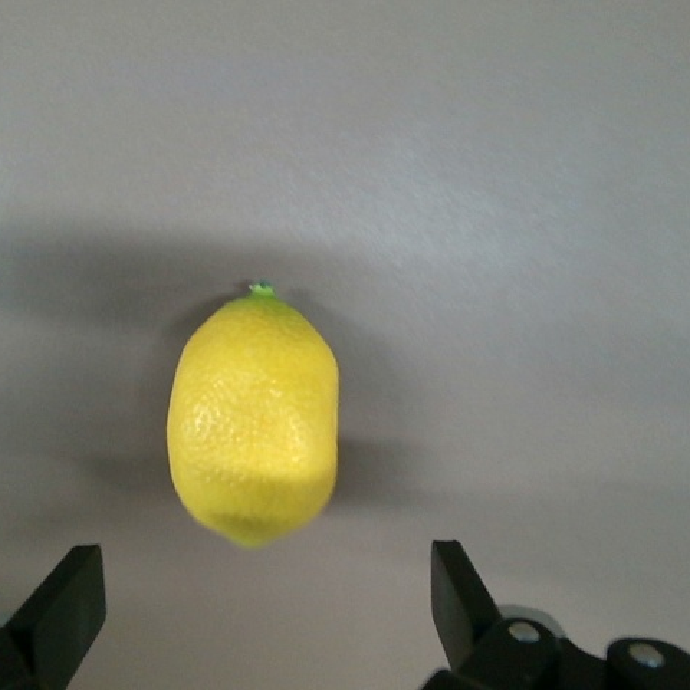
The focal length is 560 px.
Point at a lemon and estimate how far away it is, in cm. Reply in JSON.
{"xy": [252, 413], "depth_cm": 16.8}
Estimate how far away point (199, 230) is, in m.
0.220
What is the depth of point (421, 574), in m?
0.245
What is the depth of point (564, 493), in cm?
23.9
